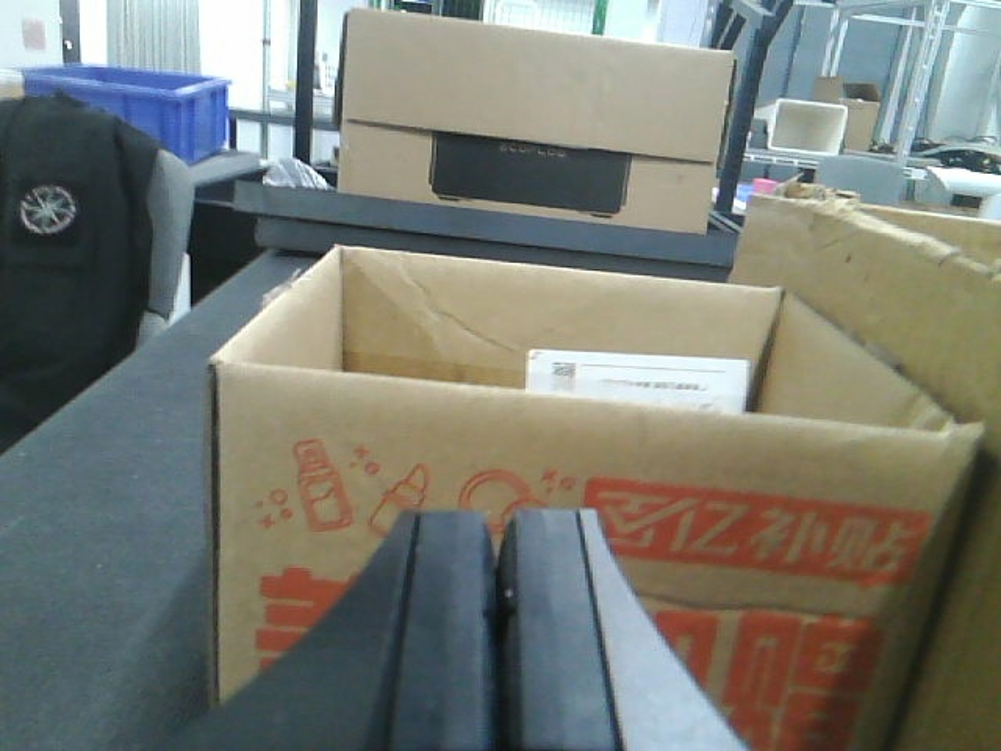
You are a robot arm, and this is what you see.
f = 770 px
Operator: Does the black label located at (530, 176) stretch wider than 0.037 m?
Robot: yes
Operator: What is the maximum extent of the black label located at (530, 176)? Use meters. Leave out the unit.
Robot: 0.237
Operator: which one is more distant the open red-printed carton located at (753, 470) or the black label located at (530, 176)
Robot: black label
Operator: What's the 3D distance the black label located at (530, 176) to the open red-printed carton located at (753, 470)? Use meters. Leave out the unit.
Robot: 0.767
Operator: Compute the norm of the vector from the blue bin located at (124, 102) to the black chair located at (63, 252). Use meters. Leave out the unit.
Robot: 0.434
